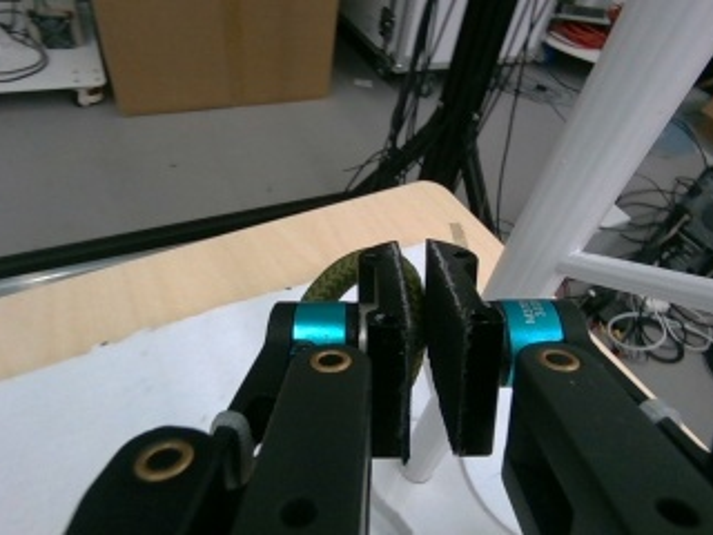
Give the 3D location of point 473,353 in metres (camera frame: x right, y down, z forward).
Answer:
(0.019, 0.014, 0.078)

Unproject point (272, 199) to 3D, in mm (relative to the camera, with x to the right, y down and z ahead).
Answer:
(-246, -200, 1433)

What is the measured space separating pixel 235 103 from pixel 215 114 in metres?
0.089

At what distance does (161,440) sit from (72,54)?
6.620ft

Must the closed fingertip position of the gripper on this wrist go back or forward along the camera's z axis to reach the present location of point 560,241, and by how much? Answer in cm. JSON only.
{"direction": "forward", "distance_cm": 1.9}

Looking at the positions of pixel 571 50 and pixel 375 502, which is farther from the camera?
pixel 571 50

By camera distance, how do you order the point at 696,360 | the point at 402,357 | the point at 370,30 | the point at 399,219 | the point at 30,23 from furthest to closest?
1. the point at 370,30
2. the point at 30,23
3. the point at 696,360
4. the point at 399,219
5. the point at 402,357

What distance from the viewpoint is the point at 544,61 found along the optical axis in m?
2.452

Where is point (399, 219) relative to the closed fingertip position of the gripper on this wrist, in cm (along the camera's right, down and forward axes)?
(3.1, -5.2, 34.9)

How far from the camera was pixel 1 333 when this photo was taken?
0.322 meters

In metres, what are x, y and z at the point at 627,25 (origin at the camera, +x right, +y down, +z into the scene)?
(0.056, -0.050, 0.099)

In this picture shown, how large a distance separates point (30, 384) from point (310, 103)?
1.695 meters

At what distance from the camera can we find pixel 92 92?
1600mm

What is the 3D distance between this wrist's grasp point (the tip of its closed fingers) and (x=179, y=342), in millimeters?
247

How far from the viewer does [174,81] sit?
159.2 centimetres

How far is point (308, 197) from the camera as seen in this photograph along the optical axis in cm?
146.0

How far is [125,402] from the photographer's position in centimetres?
28.7

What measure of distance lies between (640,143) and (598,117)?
0.039ft

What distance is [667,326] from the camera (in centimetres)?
126.7

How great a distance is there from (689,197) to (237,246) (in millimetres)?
1299

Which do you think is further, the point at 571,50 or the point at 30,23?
the point at 571,50

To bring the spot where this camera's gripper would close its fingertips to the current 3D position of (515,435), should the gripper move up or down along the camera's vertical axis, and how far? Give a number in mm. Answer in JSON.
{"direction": "down", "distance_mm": 19}

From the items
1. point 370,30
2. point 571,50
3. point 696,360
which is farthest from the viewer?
point 571,50

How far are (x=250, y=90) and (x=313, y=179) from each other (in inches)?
18.34

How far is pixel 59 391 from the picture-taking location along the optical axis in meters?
0.287

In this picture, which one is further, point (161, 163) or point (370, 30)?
point (370, 30)

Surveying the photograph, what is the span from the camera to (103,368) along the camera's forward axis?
300 mm
